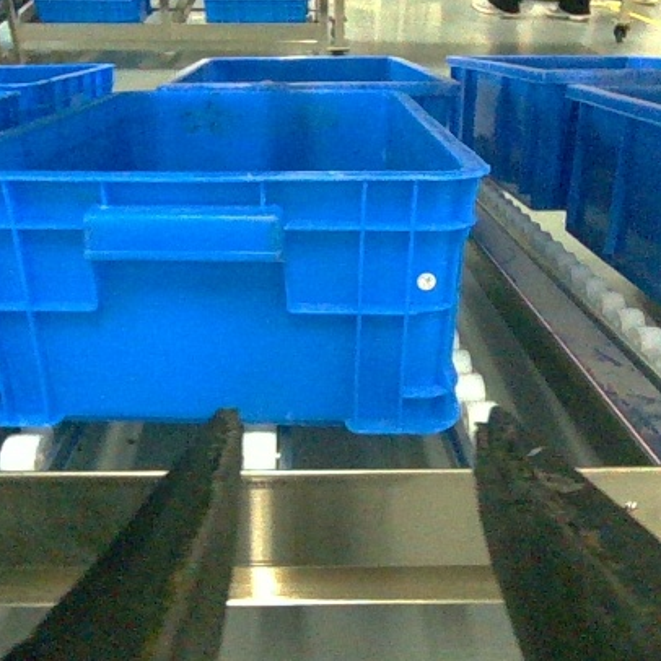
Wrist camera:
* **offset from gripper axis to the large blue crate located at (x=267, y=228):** Left by 25 millimeters / down by 69 millimeters.
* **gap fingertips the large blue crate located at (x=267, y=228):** 234 millimeters.
